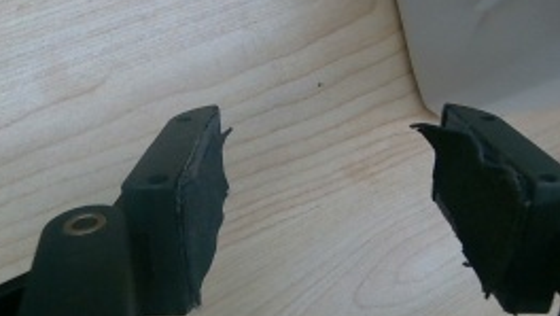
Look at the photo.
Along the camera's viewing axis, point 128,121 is 20.2 cm out.
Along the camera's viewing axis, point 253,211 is 20.5 cm out.
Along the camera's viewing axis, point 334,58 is 22.0 cm out.
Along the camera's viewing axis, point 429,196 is 21.8 cm out.
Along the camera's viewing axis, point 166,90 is 20.6 cm out.
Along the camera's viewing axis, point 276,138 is 21.1 cm out.
